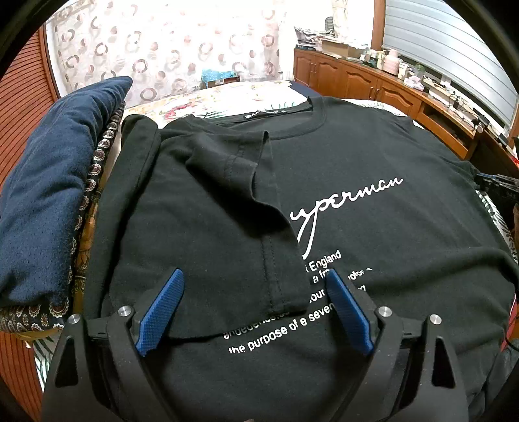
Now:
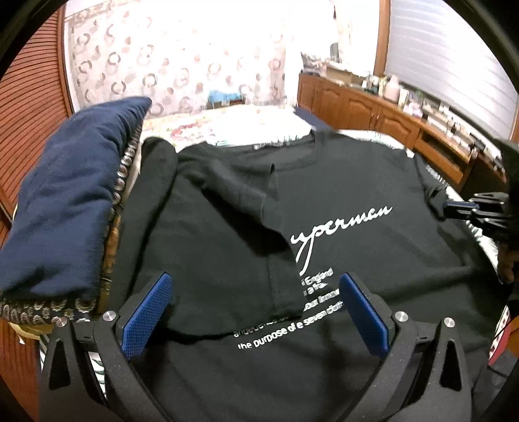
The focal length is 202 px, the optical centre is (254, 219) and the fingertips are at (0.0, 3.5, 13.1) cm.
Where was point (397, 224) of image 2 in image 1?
[410, 197]
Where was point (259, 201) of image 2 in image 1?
[248, 173]
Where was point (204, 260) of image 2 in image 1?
[188, 247]
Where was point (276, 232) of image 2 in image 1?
[272, 208]
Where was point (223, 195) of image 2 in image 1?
[208, 169]
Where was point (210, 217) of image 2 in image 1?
[195, 196]
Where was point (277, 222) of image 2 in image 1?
[272, 196]
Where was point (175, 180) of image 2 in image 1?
[158, 158]
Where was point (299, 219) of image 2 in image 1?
[299, 192]
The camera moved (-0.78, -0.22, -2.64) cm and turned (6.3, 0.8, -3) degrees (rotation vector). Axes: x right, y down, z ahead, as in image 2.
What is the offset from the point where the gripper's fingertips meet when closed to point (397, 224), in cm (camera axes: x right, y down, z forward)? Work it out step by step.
Same point in image 1: (410, 197)
Lens distortion: too large to triangulate
Depth ≈ 18.3 cm
Right of the camera ≈ 15.9 cm
Down from the camera ≈ 0.5 cm
Offset = (right, down, depth) − fingertips = (15.9, 0.5, 18.3) − (0.0, 3.5, 13.1) = (15.9, -3.0, 5.2) cm
If I closed now, would that point be between the fingertips? no
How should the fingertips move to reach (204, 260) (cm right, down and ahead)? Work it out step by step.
Same point in image 1: (188, 247)
Lens distortion: small
Without the rotation = (188, 247) rotated by (-6.3, -0.8, 3) degrees = (181, 267)
Disparity in x = 181 − 204 = -23 px
Pixels from centre = 181 − 254 = -73 px
Depth = (focal length × move right − pixels from centre × move ahead) ÷ disparity = (202 × (-0.78) − (-73) × (-2.64)) ÷ (-23) = (-157.56 − 192.72) ÷ (-23) = -350.28 ÷ (-23) = 15.2 cm
Right of the camera = (x − centre x) × depth ÷ focal length = (204 − 254) × 15.2 ÷ 202 = -3.8 cm
Down from the camera = (y − centre y) × depth ÷ focal length = (260 − 219) × 15.2 ÷ 202 = 3.1 cm
Offset = (right, down, depth) − fingertips = (-3.8, 3.1, 15.2) − (0.0, 3.5, 13.1) = (-3.8, -0.4, 2.1) cm
If I closed now, would that point be between the fingertips? no
